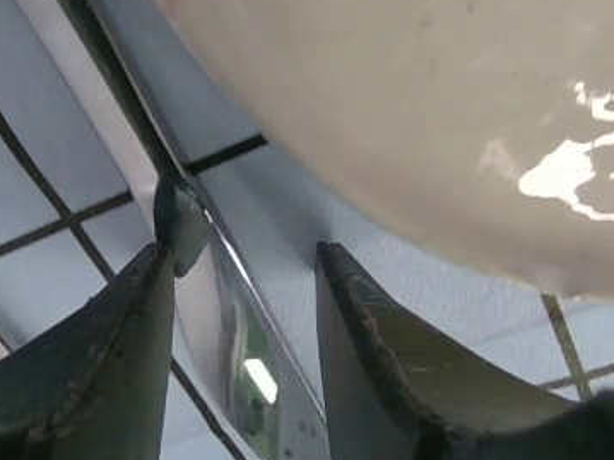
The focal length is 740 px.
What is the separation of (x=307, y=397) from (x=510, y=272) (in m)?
0.06

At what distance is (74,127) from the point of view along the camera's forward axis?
0.446 ft

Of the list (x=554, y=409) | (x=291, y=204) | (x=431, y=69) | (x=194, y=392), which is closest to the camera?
(x=554, y=409)

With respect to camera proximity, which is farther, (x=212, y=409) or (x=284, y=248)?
(x=212, y=409)

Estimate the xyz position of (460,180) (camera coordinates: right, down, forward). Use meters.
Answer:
(0.027, -0.009, 0.133)

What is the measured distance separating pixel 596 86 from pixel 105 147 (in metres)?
0.09

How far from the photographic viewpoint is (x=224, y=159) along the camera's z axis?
14.0cm

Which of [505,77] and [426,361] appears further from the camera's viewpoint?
[505,77]

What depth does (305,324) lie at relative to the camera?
162 mm

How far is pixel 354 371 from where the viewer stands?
3.51 inches

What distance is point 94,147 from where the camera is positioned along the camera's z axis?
0.454 ft

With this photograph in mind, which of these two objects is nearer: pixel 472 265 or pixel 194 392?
pixel 472 265

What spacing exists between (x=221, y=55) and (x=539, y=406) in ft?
0.23

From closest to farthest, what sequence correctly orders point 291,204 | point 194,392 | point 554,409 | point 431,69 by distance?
point 554,409, point 431,69, point 291,204, point 194,392

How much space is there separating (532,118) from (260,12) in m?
0.05

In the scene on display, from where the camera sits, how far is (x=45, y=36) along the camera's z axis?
12.6 cm

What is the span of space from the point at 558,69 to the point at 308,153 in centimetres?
4.4

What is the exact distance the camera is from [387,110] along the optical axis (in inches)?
4.97

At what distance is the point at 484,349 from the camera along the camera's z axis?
166 mm

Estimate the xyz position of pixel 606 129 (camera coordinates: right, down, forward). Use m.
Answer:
(0.051, -0.018, 0.130)

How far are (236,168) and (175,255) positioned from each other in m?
0.02

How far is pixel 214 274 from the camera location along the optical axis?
155 mm

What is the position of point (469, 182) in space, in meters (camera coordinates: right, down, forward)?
(0.029, -0.009, 0.134)
